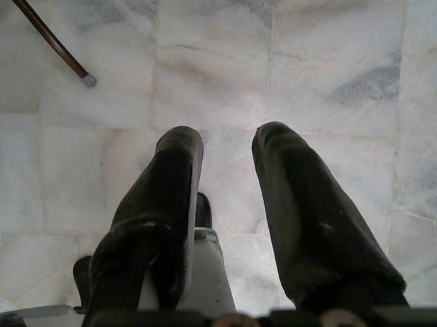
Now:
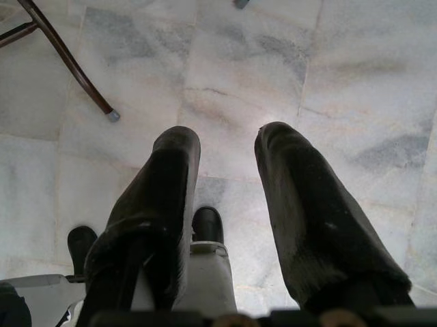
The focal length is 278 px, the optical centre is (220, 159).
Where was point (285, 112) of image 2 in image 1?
[257, 59]
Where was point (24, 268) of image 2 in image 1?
[17, 242]
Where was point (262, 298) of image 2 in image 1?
[256, 244]
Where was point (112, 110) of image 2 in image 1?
[87, 74]
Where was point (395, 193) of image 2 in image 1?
[374, 124]
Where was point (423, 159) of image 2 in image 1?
[397, 89]
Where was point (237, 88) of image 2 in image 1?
[208, 41]
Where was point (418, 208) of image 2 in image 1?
[399, 136]
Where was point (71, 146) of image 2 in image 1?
[51, 116]
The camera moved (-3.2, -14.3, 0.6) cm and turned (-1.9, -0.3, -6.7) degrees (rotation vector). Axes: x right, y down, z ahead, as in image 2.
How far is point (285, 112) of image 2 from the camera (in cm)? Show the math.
In image 1: (257, 59)
Lens distortion: small
With the camera's turn undone = (257, 59) rotated by (1.9, 0.3, 6.7) degrees = (271, 54)
Disparity in y = 54 − 112 = -58 px
Pixels from centre = 54 − 159 = -105 px
Depth = (focal length × move down − pixels from centre × move ahead) ÷ disparity = (278 × (-14.3) − (-105) × 0.6) ÷ (-58) = (-3975.4 − (-63)) ÷ (-58) = -3912.4 ÷ (-58) = 67.5 cm
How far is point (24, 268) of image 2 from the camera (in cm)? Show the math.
In image 1: (17, 242)
Lens distortion: small
With the camera's turn undone = (17, 242) rotated by (1.9, 0.3, 6.7) degrees = (13, 208)
Disparity in y = 208 − 268 = -60 px
Pixels from centre = 208 − 159 = 49 px
Depth = (focal length × move down − pixels from centre × move ahead) ÷ disparity = (278 × (-14.3) − 49 × 0.6) ÷ (-60) = (-3975.4 − 29.4) ÷ (-60) = -4004.8 ÷ (-60) = 66.7 cm
